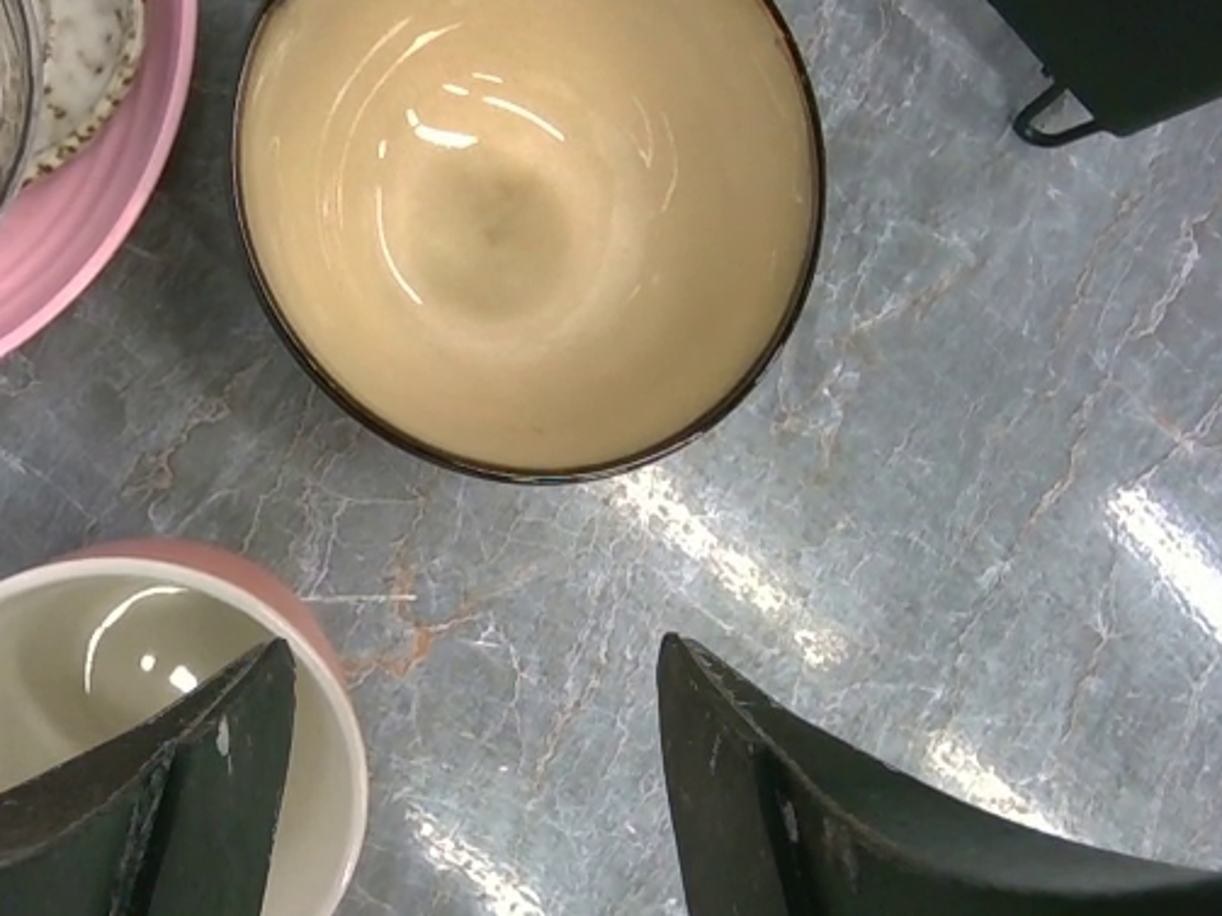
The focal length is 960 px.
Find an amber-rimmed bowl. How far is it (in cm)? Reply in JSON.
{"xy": [521, 202], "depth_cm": 25.3}
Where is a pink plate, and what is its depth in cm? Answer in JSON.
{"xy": [59, 275], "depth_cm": 21.7}
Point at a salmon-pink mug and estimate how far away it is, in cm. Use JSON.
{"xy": [59, 688], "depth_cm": 25.1}
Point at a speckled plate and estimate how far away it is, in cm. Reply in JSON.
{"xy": [93, 52], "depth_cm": 22.7}
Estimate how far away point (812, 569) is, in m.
0.29
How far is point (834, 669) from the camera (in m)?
0.30
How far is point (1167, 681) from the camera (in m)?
0.32
